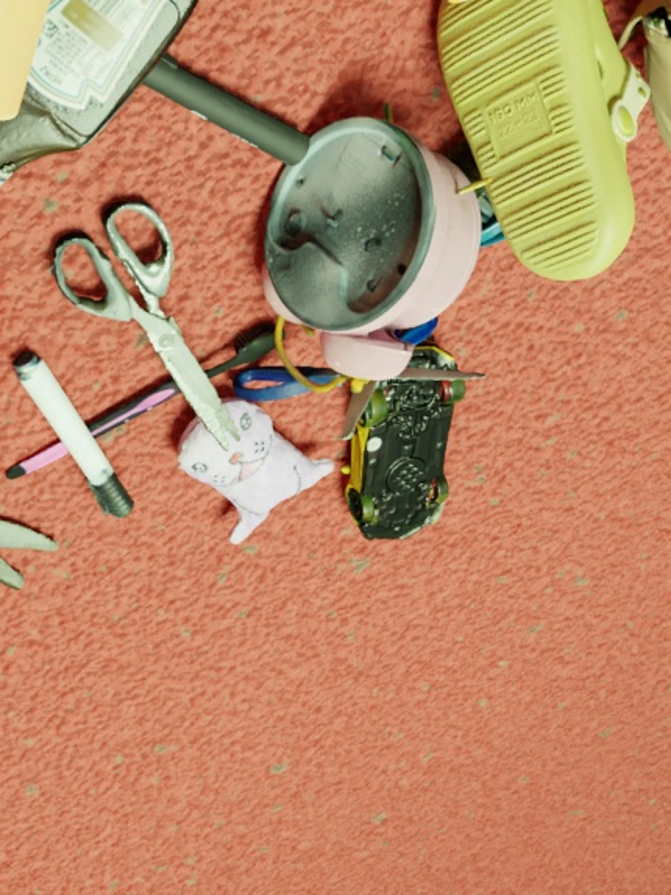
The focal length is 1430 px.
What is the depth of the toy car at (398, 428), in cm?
93.6
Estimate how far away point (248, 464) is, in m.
0.879
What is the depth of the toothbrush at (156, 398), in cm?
86.2
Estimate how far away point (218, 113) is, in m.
0.744
